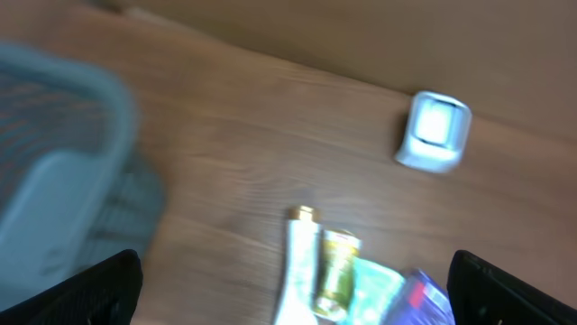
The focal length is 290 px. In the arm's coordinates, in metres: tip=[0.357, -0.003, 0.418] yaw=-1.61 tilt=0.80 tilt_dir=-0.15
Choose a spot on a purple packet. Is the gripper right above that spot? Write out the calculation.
Purple packet: at (421, 306)
Going straight down, the gripper lands at: (258, 266)
Gap right in the picture: about 0.250 m
Gap up in the picture: about -0.057 m
Picture right, in the arm's axes = (cos(yaw), sin(yaw)) = (cos(-1.61), sin(-1.61)) = (-0.039, -0.999)
Picture up, in the arm's axes = (-sin(yaw), cos(yaw)) = (0.999, -0.039)
Move = gap right * picture right + gap up * picture up = 0.250 * (-0.039, -0.999) + (-0.057) * (0.999, -0.039) = (-0.067, -0.248) m
Target = tip + move = (0.357, -0.003) + (-0.067, -0.248) = (0.290, -0.251) m
Distance to move = sqrt((-0.067)^2 + (-0.248)^2) = 0.257 m
Lined up (within 0.02 m)? 0.257 >= 0.02, so no
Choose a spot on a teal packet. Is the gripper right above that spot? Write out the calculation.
Teal packet: at (380, 281)
Going straight down, the gripper lands at: (258, 266)
Gap right in the picture: about 0.199 m
Gap up in the picture: about -0.022 m
Picture right, in the arm's axes = (cos(yaw), sin(yaw)) = (cos(-1.61), sin(-1.61)) = (-0.039, -0.999)
Picture up, in the arm's axes = (-sin(yaw), cos(yaw)) = (0.999, -0.039)
Move = gap right * picture right + gap up * picture up = 0.199 * (-0.039, -0.999) + (-0.022) * (0.999, -0.039) = (-0.030, -0.198) m
Target = tip + move = (0.357, -0.003) + (-0.030, -0.198) = (0.327, -0.201) m
Distance to move = sqrt((-0.030)^2 + (-0.198)^2) = 0.200 m
Lined up (within 0.02 m)? 0.200 >= 0.02, so no
